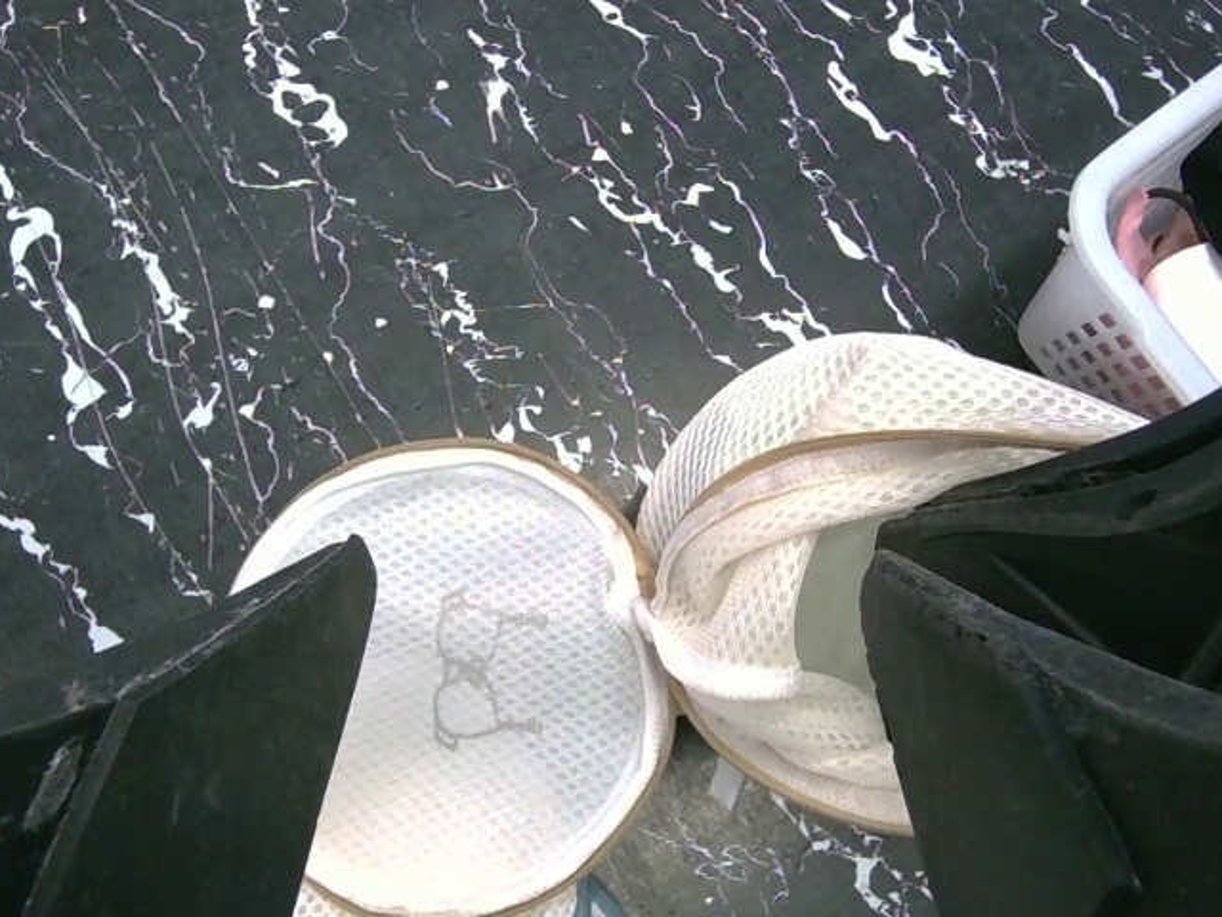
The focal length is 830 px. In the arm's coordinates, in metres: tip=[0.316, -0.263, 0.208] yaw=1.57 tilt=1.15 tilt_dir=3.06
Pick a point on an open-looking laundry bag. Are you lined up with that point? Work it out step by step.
Open-looking laundry bag: pixel (562, 619)
Going straight down, the gripper lands at: (540, 630)
Gap right in the picture ≈ 0.008 m
Gap up in the picture ≈ 0.004 m
Picture right, in the arm's axes = (cos(yaw), sin(yaw)) = (cos(1.57), sin(1.57)) = (0.001, 1.000)
Picture up, in the arm's axes = (-sin(yaw), cos(yaw)) = (-1.000, 0.001)
Move = gap right · picture right + gap up · picture up = 0.008 · (0.001, 1.000) + 0.004 · (-1.000, 0.001) = (-0.004, 0.008) m
Goal = tip + move = (0.316, -0.263) + (-0.004, 0.008) = (0.312, -0.255) m
Length of the move = √((-0.004)² + 0.008²) = 0.009 m
Lined up (within 0.02 m)? 0.009 < 0.02, so yes
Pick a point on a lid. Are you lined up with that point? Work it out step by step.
Lid: pixel (505, 740)
Going straight down, the gripper lands at: (540, 630)
Gap right in the picture ≈ -0.010 m
Gap up in the picture ≈ -0.037 m
Picture right, in the arm's axes = (cos(yaw), sin(yaw)) = (cos(1.57), sin(1.57)) = (0.001, 1.000)
Picture up, in the arm's axes = (-sin(yaw), cos(yaw)) = (-1.000, 0.001)
Move = gap right · picture right + gap up · picture up = -0.010 · (0.001, 1.000) + (-0.037) · (-1.000, 0.001) = (0.037, -0.010) m
Goal = tip + move = (0.316, -0.263) + (0.037, -0.010) = (0.353, -0.273) m
Length of the move = √(0.037² + (-0.010)²) = 0.038 m
Lined up (within 0.02 m)? 0.038 ≥ 0.02, so no
